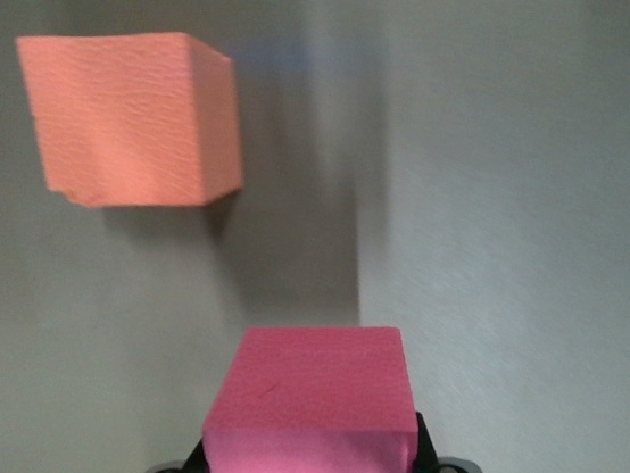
* **the red block at x=312, y=421 distance from lens:** 5 inches.
* **the orange cube at x=137, y=126 distance from lens:** 6 inches.
* **gripper opening for the orange cube at x=137, y=126:** 3 inches.
